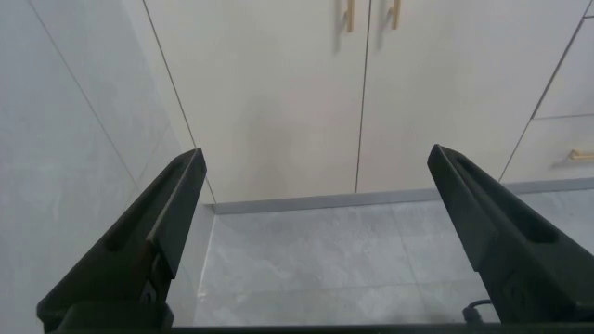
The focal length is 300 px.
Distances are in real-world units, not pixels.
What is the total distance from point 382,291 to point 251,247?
1.208 feet

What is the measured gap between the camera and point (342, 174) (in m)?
0.789

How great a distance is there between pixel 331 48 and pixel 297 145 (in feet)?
0.770

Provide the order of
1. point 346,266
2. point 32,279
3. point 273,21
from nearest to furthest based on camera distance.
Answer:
point 32,279, point 273,21, point 346,266

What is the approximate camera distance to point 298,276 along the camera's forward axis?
0.792m

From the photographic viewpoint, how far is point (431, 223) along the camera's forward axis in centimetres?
88.2

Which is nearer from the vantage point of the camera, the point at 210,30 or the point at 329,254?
the point at 210,30

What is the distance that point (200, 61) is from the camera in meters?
0.585

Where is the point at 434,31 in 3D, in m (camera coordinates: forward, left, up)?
(0.556, -0.257, 0.257)

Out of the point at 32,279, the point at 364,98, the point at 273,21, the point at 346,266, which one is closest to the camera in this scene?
the point at 32,279

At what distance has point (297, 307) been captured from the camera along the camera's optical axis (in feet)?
2.396

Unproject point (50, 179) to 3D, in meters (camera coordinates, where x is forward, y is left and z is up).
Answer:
(0.356, 0.292, -0.011)

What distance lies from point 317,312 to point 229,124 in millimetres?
486

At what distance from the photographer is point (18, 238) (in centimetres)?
31.6

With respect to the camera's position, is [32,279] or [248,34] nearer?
[32,279]

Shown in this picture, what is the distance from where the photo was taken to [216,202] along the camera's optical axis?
846mm

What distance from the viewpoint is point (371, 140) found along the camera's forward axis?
2.355 ft

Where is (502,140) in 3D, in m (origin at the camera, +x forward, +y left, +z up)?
(0.734, -0.506, 0.072)

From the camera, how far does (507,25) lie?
0.554 meters

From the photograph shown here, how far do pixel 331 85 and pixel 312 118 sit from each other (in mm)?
85

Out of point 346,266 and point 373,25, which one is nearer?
point 373,25

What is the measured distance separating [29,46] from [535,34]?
80.0cm

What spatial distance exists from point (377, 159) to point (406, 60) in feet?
0.819
